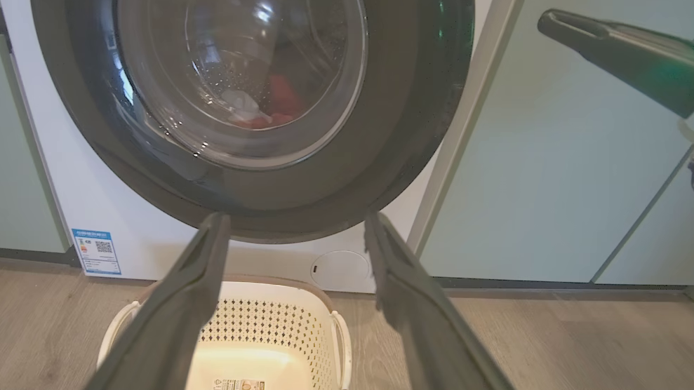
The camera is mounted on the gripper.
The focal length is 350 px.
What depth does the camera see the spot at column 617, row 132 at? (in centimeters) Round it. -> Approximately 58 cm.
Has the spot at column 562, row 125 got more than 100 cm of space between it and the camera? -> No.
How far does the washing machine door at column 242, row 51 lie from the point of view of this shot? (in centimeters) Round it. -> I'd say 44 cm.
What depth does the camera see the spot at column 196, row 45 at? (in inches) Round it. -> It's 17 in away.
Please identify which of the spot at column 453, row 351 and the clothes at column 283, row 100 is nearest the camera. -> The nearer one is the spot at column 453, row 351.
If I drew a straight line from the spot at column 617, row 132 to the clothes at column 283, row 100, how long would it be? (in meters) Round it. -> My estimate is 0.53 m.
